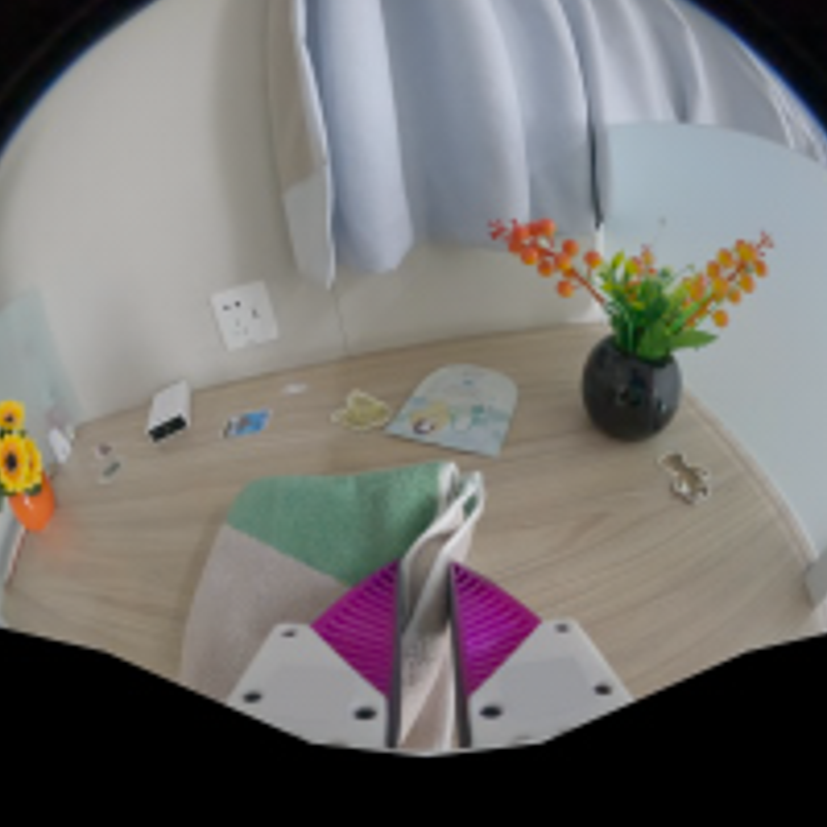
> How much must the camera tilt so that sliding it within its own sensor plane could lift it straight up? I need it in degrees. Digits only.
36
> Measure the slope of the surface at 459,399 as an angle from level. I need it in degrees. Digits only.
1
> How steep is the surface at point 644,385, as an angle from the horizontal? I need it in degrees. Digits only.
61
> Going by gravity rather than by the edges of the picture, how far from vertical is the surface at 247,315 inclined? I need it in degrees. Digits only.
2
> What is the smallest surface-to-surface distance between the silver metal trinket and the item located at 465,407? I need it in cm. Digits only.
15.6
